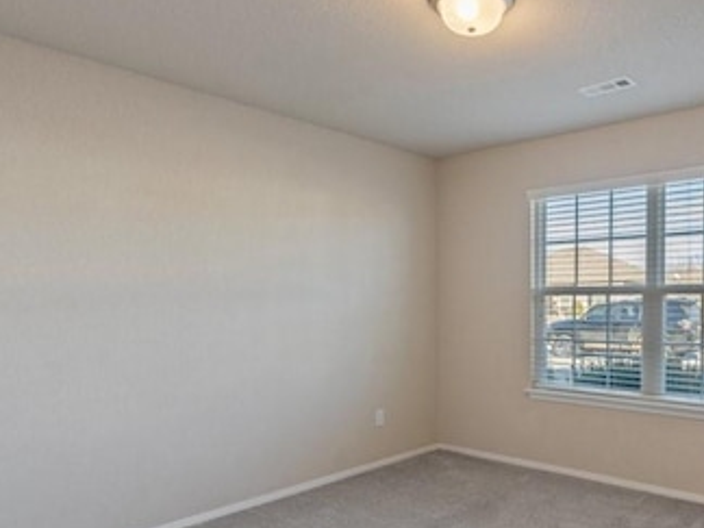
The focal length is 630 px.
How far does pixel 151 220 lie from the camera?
12.1ft

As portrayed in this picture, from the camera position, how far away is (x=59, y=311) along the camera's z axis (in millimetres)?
3396

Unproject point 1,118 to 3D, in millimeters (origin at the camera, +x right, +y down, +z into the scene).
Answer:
(-1517, -647, 3257)

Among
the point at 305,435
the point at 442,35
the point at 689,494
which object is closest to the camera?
the point at 442,35

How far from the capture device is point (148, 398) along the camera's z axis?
366 centimetres

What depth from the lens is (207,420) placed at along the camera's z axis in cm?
386

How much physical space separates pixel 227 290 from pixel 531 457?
95.2 inches

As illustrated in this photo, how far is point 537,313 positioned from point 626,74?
1.93m

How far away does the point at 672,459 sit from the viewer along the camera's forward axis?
3.58 meters

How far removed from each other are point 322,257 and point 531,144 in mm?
1720

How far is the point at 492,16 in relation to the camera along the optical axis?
2.37 m

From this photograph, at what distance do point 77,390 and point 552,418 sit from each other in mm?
2904

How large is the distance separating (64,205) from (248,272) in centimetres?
105

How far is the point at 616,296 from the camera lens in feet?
13.2

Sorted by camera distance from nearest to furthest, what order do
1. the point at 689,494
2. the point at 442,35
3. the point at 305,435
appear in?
1. the point at 442,35
2. the point at 689,494
3. the point at 305,435

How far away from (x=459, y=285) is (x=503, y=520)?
2.05 meters

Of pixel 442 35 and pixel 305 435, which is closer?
pixel 442 35

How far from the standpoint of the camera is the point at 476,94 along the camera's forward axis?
361cm

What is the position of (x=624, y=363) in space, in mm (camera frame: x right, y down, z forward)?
(1831, 673, 3954)

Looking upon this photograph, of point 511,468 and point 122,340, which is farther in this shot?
point 511,468

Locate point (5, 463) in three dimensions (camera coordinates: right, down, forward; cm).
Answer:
(-151, 91, 322)

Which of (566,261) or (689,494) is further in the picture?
(566,261)

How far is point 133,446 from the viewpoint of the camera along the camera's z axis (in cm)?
359
